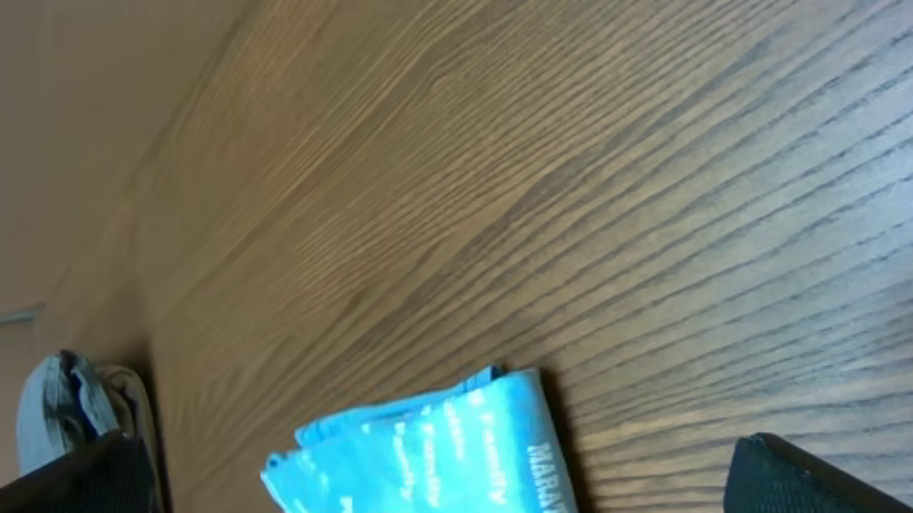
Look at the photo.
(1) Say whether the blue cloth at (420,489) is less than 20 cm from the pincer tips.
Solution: Nope
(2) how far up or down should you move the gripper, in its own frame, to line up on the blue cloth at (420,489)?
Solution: Down by 17.8 cm
